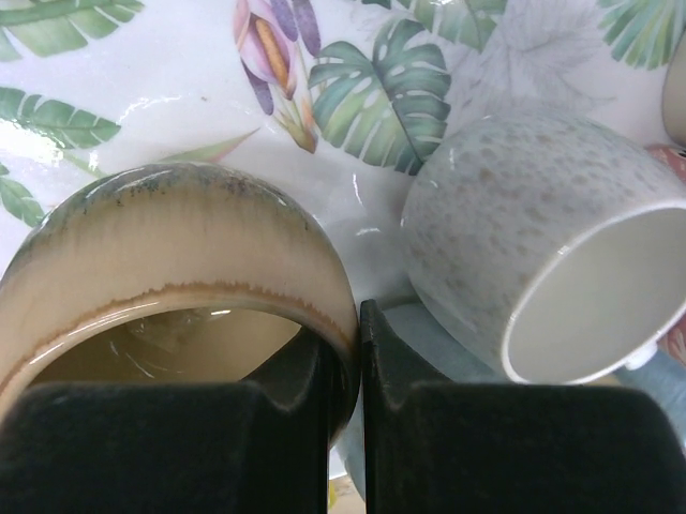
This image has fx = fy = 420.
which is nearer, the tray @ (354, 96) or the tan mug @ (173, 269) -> the tan mug
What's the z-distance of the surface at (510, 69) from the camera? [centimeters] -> 17.3 cm
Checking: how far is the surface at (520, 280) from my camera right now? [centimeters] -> 11.9 cm
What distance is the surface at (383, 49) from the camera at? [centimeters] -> 15.5 cm
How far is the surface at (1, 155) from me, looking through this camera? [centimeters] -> 14.2 cm
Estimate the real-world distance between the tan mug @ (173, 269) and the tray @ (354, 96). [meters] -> 0.108 m
